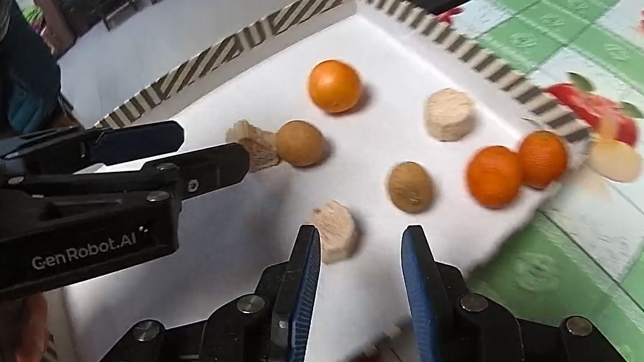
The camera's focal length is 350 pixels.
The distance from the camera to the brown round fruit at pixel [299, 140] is 20 cm.
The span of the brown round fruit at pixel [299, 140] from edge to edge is 3 cm.
